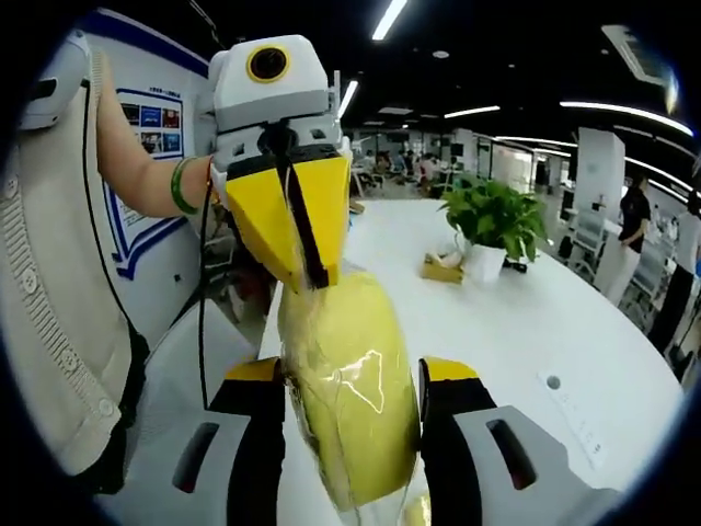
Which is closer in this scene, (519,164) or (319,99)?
(319,99)

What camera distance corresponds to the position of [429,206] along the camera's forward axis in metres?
1.61

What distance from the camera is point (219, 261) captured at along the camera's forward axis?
1.75 m

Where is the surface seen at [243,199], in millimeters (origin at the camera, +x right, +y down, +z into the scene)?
(-41, -22, 79)

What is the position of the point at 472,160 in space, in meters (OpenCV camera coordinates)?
(3.123, -2.553, 5.015)

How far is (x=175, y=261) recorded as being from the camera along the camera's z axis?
63.86 inches

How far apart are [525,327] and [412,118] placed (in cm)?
598.2

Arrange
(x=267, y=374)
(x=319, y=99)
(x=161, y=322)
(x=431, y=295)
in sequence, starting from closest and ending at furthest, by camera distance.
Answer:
(x=267, y=374), (x=319, y=99), (x=431, y=295), (x=161, y=322)

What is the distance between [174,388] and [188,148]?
2330 mm

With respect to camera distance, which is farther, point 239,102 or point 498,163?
point 498,163

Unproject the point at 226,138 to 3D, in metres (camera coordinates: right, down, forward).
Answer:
(-0.079, -0.076, 0.116)

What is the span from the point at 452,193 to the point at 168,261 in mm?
2072

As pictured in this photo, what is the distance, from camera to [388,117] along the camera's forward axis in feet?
16.62

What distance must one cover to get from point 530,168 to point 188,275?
22.676 ft

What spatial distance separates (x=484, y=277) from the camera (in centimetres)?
65.7

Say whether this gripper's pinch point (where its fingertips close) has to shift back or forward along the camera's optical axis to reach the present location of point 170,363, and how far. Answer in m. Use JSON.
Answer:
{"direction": "forward", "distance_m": 0.125}

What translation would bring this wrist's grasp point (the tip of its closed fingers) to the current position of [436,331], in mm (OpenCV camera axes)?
(185, 112, 366)

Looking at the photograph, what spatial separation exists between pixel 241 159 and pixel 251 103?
50 millimetres

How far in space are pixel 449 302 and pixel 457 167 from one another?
5669 millimetres

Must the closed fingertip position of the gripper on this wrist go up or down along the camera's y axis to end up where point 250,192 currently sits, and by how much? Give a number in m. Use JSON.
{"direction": "up", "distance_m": 0.081}

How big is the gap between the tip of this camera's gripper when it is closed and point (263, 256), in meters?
0.09

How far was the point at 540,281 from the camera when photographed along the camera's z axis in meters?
0.64

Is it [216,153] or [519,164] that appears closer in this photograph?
[216,153]

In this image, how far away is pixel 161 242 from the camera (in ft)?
4.68

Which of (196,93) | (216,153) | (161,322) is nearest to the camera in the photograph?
(216,153)

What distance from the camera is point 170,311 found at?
4.919 feet

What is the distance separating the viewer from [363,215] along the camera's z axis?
1.40 meters
